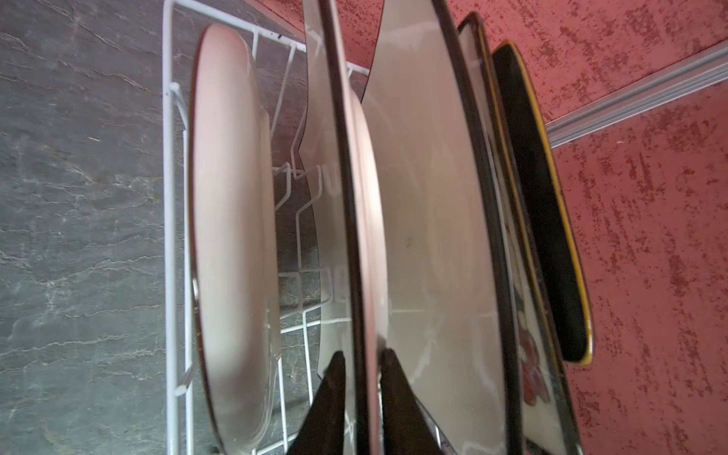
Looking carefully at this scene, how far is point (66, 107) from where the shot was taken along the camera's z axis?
0.648 feet

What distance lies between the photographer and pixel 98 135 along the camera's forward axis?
0.674 feet

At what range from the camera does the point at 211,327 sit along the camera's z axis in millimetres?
65

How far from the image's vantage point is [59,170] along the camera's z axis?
18.9cm

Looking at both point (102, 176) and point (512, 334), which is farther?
point (102, 176)

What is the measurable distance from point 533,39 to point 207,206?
439mm

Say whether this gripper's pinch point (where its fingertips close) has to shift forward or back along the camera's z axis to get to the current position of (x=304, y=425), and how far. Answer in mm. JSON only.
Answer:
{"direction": "back", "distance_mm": 31}

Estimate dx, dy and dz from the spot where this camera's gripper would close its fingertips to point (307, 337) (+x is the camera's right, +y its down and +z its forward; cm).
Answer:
(-5.2, 5.9, 16.3)

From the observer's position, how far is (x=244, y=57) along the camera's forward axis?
9.6 centimetres

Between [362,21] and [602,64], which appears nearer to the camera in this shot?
[362,21]

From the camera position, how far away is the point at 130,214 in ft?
0.678

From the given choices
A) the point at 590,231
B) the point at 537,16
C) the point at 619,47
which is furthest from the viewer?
the point at 590,231

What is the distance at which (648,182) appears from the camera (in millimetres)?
363

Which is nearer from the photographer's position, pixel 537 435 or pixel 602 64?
pixel 537 435

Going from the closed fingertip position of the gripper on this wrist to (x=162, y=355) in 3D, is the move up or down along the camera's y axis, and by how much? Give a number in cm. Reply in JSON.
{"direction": "down", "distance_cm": 4.8}

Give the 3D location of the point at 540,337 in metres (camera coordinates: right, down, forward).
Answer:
(0.077, 0.046, 0.109)

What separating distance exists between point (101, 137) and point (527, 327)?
31.7 cm

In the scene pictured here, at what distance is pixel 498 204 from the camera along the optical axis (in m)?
0.083

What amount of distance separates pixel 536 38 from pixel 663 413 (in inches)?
17.99

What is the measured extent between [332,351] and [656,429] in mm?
403

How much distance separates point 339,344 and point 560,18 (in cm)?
43.2

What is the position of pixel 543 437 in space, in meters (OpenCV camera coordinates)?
(0.081, 0.089, 0.112)

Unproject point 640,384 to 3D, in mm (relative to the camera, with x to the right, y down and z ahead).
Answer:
(355, 193, 323)

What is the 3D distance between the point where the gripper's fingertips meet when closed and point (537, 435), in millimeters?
93

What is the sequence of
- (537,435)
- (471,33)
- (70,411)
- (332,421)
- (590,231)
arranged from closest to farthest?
1. (332,421)
2. (537,435)
3. (471,33)
4. (70,411)
5. (590,231)

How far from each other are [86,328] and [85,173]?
108 mm

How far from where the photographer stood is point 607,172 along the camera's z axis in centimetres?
40.5
